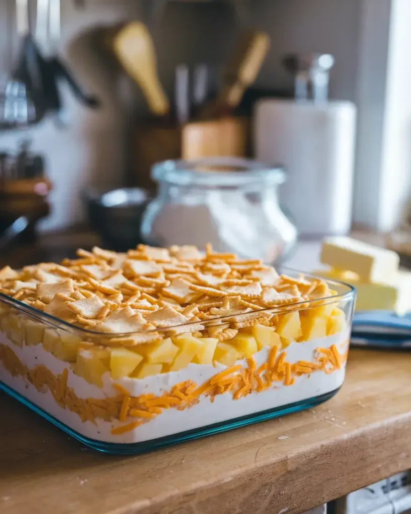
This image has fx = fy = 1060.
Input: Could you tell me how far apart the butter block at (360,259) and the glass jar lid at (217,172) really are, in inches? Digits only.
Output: 8.6
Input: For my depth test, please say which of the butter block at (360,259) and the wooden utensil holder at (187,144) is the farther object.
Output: wooden utensil holder
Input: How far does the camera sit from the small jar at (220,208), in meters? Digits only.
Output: 1.120
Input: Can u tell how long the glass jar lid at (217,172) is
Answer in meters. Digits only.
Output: 0.143
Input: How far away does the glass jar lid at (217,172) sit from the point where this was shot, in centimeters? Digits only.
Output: 113.1
